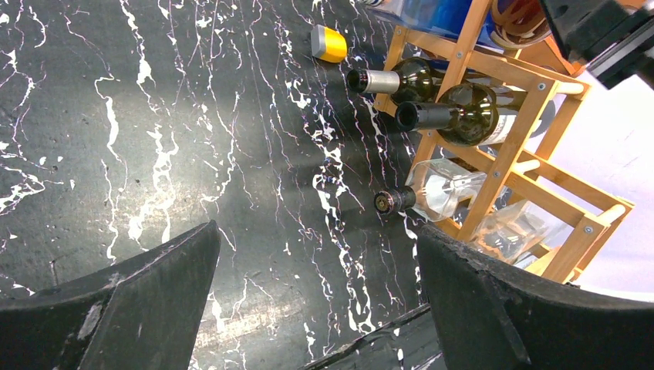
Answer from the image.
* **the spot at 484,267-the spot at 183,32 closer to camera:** spot at 484,267
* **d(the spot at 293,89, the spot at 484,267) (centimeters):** 39.8
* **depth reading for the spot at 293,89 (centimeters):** 44.9
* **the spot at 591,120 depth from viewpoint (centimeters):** 66.7
